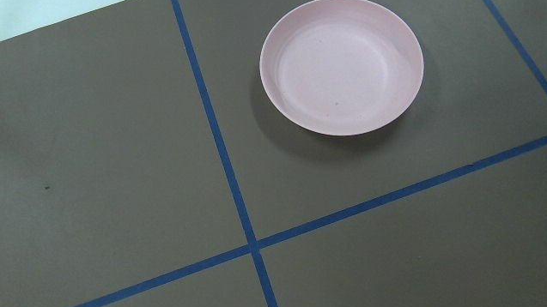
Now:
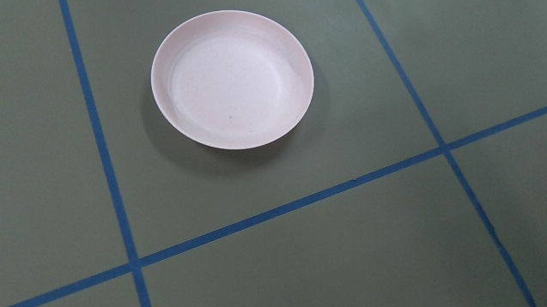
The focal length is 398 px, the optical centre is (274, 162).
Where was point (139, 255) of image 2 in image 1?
[257, 238]
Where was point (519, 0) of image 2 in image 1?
out of view
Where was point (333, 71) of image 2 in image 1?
[442, 51]
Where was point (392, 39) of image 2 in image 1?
[507, 12]
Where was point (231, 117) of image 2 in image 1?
[337, 103]
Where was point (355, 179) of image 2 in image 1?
[471, 164]
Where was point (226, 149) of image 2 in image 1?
[334, 135]
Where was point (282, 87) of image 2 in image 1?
[389, 70]
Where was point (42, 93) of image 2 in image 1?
[163, 88]
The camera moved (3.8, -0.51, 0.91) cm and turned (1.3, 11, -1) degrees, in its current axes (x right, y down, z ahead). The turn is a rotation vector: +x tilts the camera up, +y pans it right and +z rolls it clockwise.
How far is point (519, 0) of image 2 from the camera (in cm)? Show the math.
Same point in image 1: out of view, so can't triangulate
Depth: about 64.9 cm
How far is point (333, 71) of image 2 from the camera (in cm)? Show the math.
Same point in image 1: (442, 51)
Lens distortion: small
With the camera's turn undone = (442, 51) rotated by (-1.3, -11, 1) degrees = (359, 69)
Disparity in x = 359 - 333 = 26 px
Pixels from centre = 359 - 274 = 85 px
Depth = (focal length * move right - pixels from centre * move ahead) / disparity = (398 * 3.8 - 85 * 0.91) / 26 = (1512.4 - 77.35) / 26 = 1435.05 / 26 = 55.2 cm
